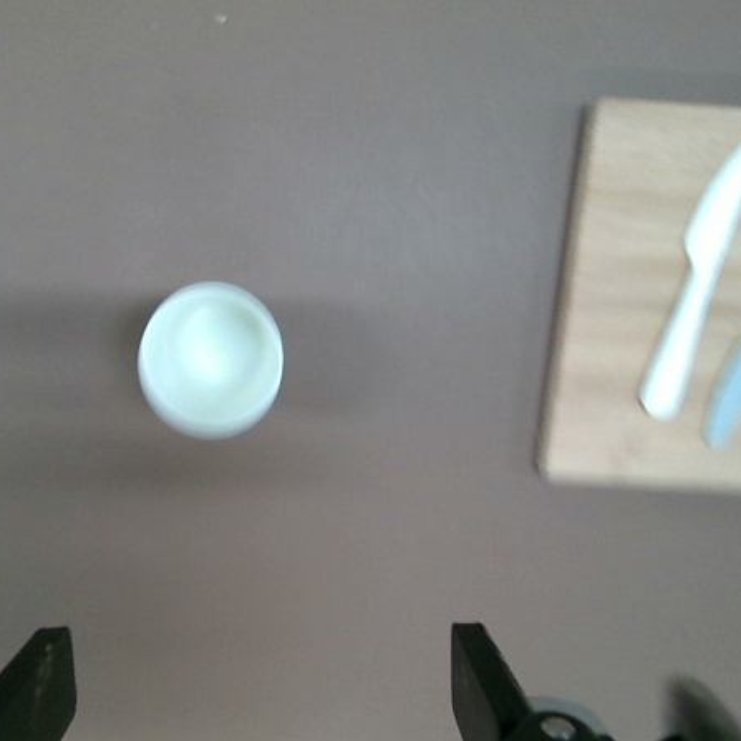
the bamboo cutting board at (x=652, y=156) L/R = Right.
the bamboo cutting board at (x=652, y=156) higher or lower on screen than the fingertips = Higher.
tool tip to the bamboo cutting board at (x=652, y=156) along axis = 9.5 in.
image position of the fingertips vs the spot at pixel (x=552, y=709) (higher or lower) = Higher.
